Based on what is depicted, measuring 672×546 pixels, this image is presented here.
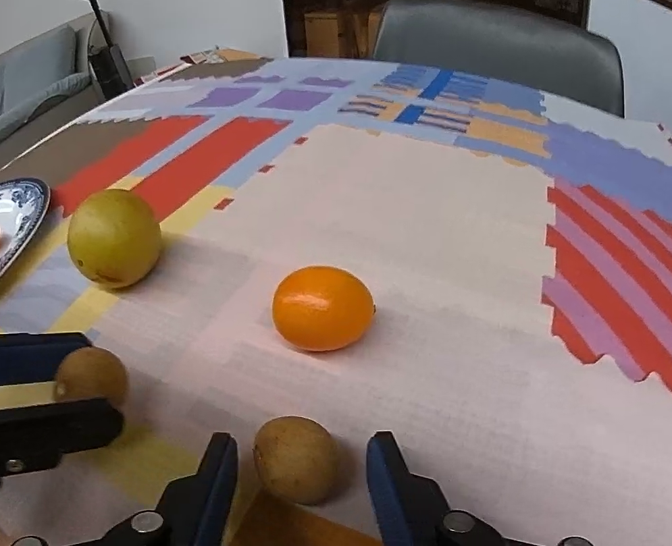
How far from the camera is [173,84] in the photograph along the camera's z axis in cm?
51.5

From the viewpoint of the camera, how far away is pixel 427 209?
234 millimetres

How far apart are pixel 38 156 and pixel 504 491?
0.51 metres

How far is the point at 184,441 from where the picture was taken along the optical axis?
130 mm

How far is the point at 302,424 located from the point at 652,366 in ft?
0.53

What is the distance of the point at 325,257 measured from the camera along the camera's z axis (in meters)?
0.20

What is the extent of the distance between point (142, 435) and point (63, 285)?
0.388ft

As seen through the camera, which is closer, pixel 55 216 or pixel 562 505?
pixel 562 505

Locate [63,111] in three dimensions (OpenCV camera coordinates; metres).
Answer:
(-1.239, -0.813, 1.546)

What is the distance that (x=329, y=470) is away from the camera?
10.6 centimetres

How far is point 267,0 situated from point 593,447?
1.69 m

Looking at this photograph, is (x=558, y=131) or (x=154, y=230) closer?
(x=154, y=230)

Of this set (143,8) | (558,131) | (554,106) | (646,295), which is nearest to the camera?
(646,295)

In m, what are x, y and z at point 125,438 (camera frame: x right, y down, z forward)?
(-0.077, 0.059, 0.130)

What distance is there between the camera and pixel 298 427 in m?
0.11

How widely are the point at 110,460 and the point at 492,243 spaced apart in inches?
8.04

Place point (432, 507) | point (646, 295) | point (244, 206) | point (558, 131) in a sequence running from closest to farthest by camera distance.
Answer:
point (432, 507) → point (646, 295) → point (244, 206) → point (558, 131)

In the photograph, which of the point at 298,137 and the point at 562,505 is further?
the point at 298,137

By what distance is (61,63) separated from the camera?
1.60 metres

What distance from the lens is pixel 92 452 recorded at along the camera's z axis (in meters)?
0.12

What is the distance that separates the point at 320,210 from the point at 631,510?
0.21m

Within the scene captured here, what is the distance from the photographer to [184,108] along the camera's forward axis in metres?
0.41

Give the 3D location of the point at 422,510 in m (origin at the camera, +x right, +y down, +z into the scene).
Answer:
(0.020, 0.051, 0.079)
